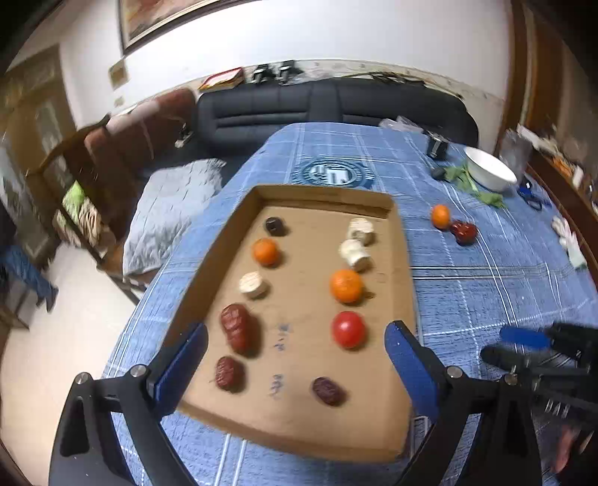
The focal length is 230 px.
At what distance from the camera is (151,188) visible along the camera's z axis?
785 mm

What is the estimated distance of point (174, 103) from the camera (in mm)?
1146

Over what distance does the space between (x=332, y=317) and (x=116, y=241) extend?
0.949 metres

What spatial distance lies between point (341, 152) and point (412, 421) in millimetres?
490

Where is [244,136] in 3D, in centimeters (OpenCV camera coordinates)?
(-29.9, -72.4, 121.6)

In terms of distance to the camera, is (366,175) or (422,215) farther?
(366,175)

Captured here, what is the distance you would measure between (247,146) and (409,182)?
3.726 feet

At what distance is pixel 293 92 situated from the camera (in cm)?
105.5

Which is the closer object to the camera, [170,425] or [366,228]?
[170,425]

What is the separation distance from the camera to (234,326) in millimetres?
183

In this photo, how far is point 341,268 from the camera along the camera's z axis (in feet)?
0.819

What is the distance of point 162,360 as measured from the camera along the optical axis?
70mm

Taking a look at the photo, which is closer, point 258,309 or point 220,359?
point 220,359

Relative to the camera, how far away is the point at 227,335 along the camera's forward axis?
0.601ft

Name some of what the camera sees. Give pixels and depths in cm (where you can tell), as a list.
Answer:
- tomato (348,329): 17.6 cm
- red date (464,232): 25.3 cm
- grey cushion (172,221): 61.9 cm
- white bowl (490,174)
- shallow cardboard tray (406,269): 20.6 cm
- black sofa (329,108): 107.0 cm

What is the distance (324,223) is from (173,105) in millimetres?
1554

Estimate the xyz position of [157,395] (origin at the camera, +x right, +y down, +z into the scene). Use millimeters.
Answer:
(-46, 46, 56)

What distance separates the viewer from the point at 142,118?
3.123ft
